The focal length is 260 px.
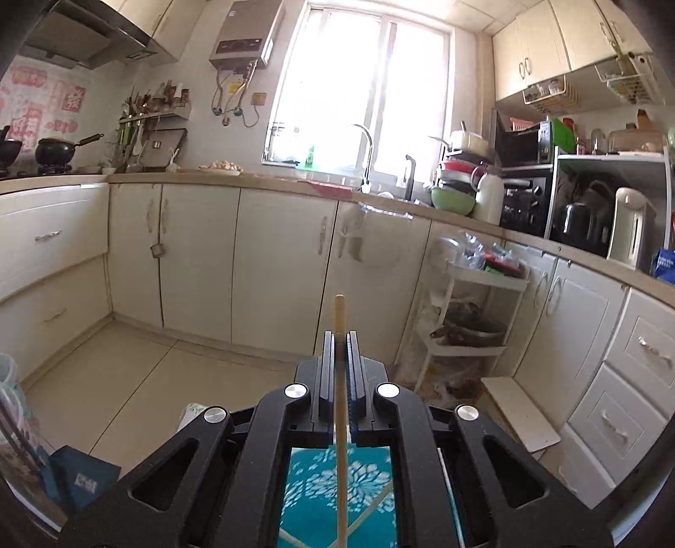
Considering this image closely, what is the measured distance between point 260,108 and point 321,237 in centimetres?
98.4

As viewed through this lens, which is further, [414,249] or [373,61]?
[373,61]

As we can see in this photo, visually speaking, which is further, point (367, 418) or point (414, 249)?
point (414, 249)

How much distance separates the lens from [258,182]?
0.893 metres

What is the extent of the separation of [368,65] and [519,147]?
105.9cm

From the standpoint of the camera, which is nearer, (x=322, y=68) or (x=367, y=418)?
(x=367, y=418)

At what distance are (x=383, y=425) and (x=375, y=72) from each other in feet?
5.952

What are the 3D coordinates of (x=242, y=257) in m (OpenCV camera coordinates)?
(-0.363, -0.064, 0.963)

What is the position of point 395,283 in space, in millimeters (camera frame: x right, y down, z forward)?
(236, 35, 1015)

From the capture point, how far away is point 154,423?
60.9 cm

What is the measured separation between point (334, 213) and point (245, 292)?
47.3cm

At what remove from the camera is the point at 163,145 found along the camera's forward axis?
1156 mm

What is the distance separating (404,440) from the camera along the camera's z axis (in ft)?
0.179

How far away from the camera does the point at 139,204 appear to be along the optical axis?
0.860 meters

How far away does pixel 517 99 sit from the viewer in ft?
3.260

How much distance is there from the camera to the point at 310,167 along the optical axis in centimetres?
143.1

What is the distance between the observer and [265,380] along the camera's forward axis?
992mm

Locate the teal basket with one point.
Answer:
[309,502]
